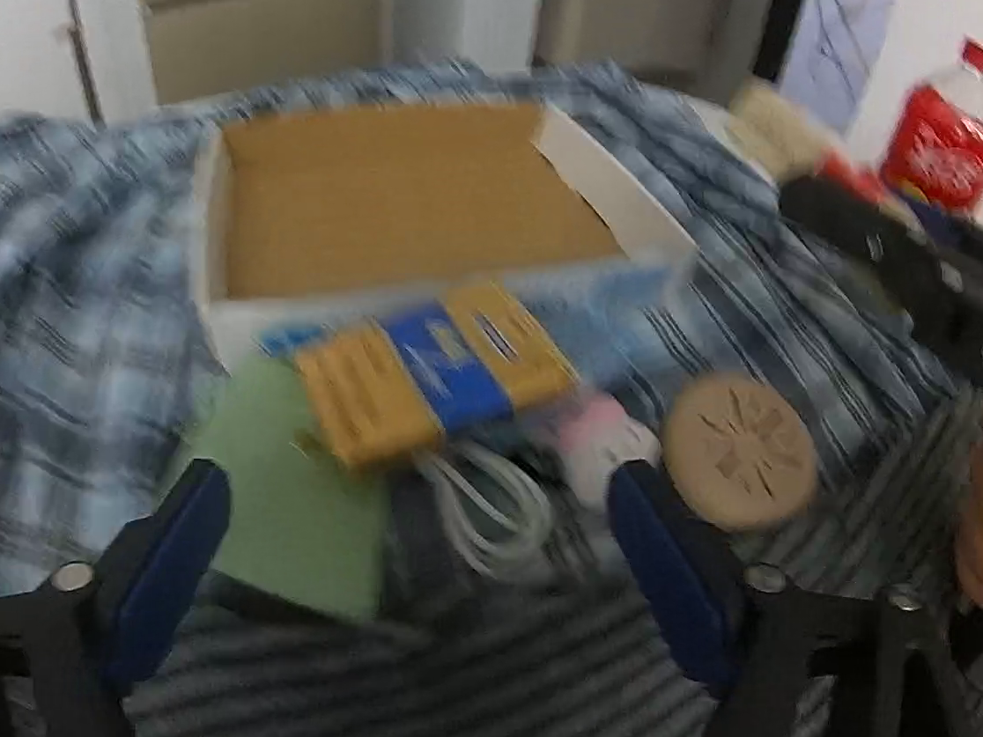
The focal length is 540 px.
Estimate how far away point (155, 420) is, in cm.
21.0
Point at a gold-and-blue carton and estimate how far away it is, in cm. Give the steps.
Location: (392, 385)
Edges: (315, 415), (545, 330)
Apparent size = sqrt((545 - 315)**2 + (415 - 330)**2) = 245 px
Actual size ~ 8.9 cm
Depth = focal length * actual size / apparent size = 540 * 8.9 / 245 = 19.6 cm
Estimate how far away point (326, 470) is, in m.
0.181
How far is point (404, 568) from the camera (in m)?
0.176
